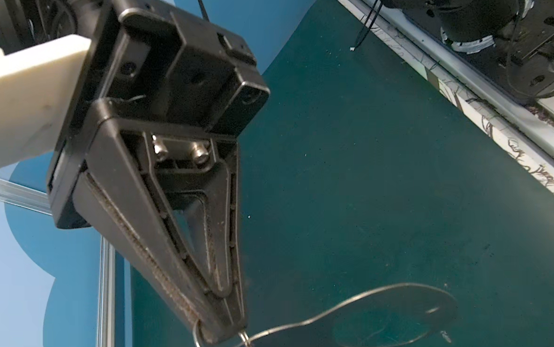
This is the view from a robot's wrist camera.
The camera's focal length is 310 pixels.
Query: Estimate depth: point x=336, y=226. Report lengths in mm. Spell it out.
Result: four hundred sixteen millimetres
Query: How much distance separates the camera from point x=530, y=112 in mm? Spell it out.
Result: three hundred forty millimetres
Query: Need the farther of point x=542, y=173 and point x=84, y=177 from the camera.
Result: point x=542, y=173
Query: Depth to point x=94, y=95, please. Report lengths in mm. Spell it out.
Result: one hundred six millimetres
